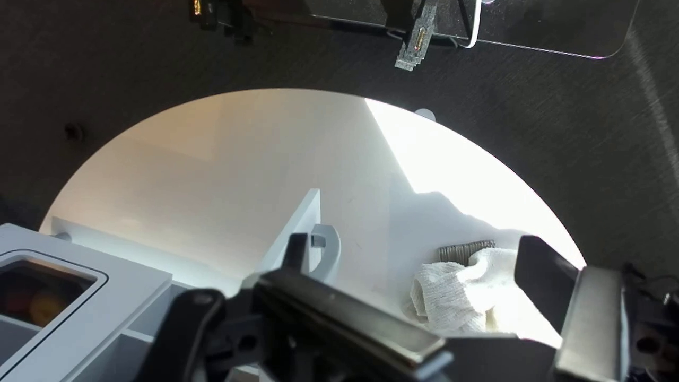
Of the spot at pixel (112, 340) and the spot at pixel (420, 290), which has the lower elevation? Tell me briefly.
It's the spot at pixel (420, 290).

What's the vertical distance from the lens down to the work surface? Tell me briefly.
The camera is at 0.540 meters.

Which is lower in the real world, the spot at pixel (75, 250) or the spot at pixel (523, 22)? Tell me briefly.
It's the spot at pixel (75, 250).

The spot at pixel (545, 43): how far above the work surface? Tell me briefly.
Its height is 0.106 meters.

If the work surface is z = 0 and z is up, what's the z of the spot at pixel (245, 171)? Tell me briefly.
Its height is 0.000 meters.

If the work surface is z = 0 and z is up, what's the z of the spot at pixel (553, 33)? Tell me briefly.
It's 0.106 meters up.

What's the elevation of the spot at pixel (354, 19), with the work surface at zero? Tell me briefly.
Its height is 0.104 meters.

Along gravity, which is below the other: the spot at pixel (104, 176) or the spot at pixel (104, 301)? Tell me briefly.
It's the spot at pixel (104, 176).

